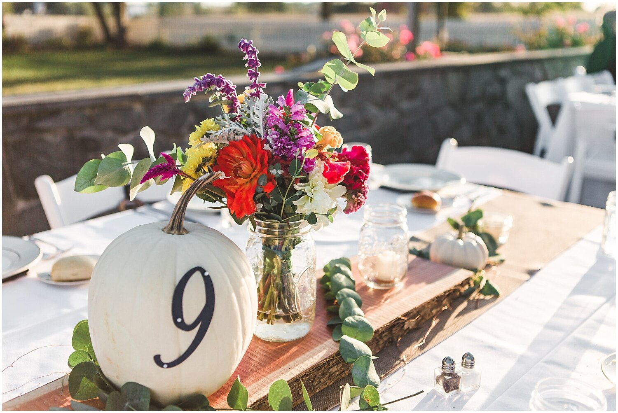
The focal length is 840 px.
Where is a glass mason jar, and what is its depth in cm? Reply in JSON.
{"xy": [284, 279], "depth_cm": 102.8}
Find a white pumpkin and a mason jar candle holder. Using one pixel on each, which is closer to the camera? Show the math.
White pumpkin: at (153, 297), depth ≈ 86.4 cm
Mason jar candle holder: at (384, 246), depth ≈ 122.3 cm
Comparison: 86.4 < 122.3
Closer: white pumpkin
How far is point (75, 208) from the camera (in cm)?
174.3
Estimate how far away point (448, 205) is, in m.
1.675
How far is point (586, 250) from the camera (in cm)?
144.0
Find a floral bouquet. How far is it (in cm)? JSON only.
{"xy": [263, 162], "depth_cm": 93.6}
